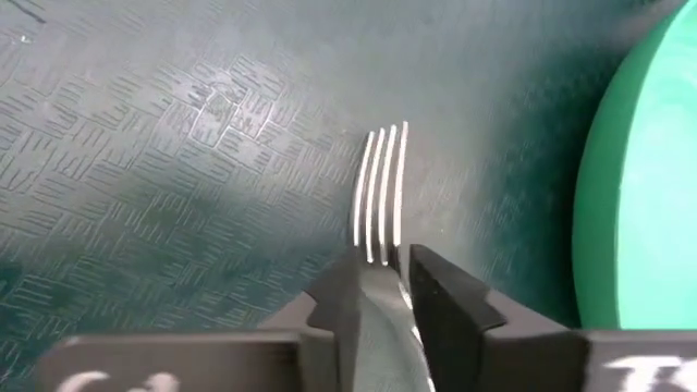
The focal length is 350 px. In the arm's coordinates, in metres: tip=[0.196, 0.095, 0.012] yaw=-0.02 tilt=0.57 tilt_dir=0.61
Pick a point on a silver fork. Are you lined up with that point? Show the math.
Silver fork: pixel (381, 196)
Going straight down, the gripper lands at: (353, 250)
Gap right in the picture ≈ 0.009 m
Gap up in the picture ≈ 0.020 m
Picture right, in the arm's axes = (cos(yaw), sin(yaw)) = (cos(-0.02), sin(-0.02)) = (1.000, -0.020)
Picture up, in the arm's axes = (-sin(yaw), cos(yaw)) = (0.020, 1.000)
Move = gap right × picture right + gap up × picture up = 0.009 × (1.000, -0.020) + 0.020 × (0.020, 1.000) = (0.009, 0.020) m
Target = tip + move = (0.196, 0.095) + (0.009, 0.020) = (0.205, 0.115) m
Length of the move = √(0.009² + 0.020²) = 0.022 m
Lined up (within 0.02 m)? 0.022 ≥ 0.02, so no
